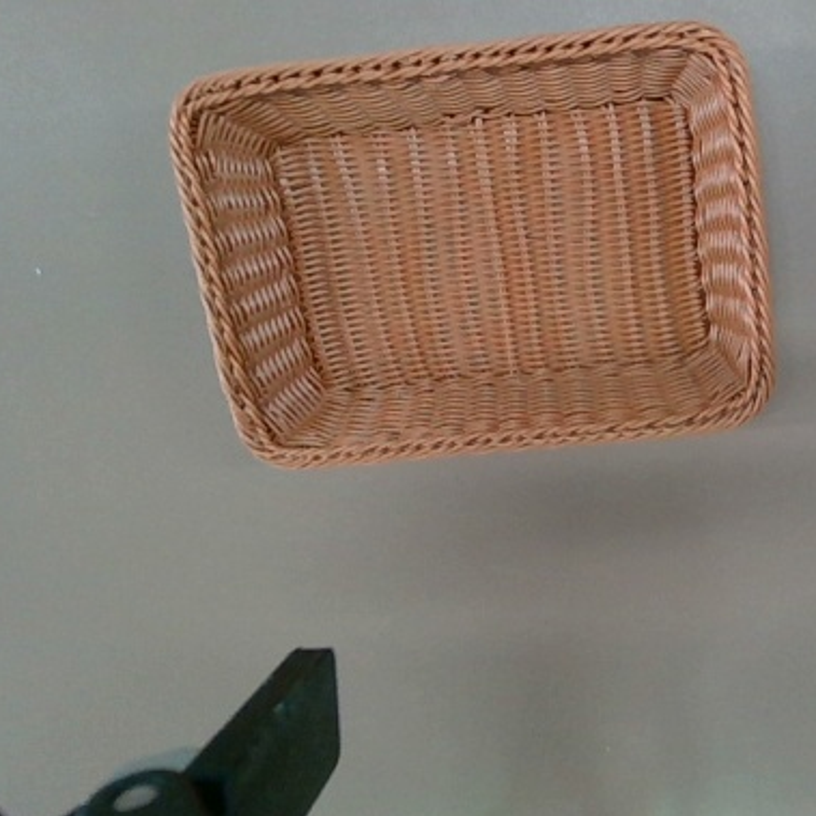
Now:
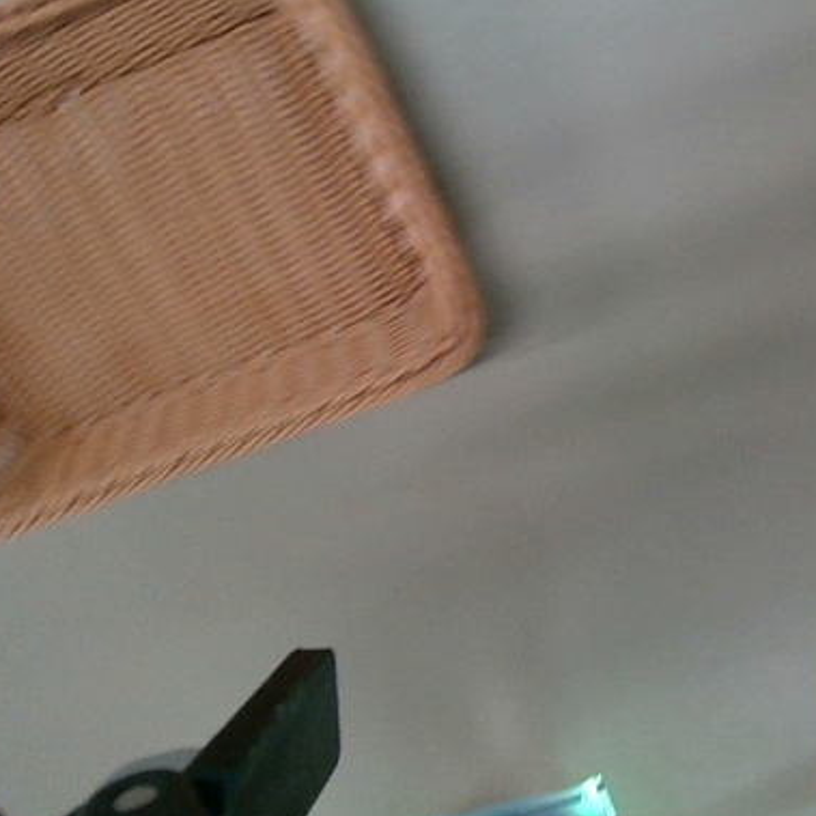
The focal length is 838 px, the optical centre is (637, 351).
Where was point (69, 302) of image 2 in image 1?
[400, 282]
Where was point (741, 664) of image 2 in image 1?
out of view
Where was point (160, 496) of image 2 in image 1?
[403, 469]
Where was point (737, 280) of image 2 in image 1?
out of view
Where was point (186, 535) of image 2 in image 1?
[412, 509]
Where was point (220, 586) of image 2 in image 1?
[422, 565]
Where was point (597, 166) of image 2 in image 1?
out of view
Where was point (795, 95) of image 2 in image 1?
out of view
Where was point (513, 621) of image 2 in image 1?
[668, 666]
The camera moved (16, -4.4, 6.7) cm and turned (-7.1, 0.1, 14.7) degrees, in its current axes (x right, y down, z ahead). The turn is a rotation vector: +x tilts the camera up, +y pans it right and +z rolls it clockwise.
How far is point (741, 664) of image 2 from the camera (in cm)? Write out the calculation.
Same point in image 1: out of view, so can't triangulate
Estimated depth ≈ 61.0 cm
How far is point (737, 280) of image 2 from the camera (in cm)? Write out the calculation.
Same point in image 1: out of view, so can't triangulate
Estimated depth ≈ 51.3 cm
